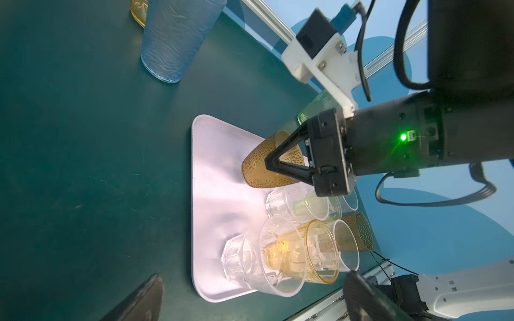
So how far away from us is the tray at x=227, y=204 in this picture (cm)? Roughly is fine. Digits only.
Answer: 28
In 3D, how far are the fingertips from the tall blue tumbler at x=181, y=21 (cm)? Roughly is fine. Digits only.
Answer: 27
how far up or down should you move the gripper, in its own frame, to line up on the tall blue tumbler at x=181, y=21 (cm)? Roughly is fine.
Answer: 15 up
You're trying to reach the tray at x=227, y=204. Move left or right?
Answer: left
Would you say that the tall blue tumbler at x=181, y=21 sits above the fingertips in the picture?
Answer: yes
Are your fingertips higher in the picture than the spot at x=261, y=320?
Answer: yes
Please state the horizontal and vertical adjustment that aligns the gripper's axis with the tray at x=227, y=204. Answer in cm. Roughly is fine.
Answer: 4 left, then 8 down
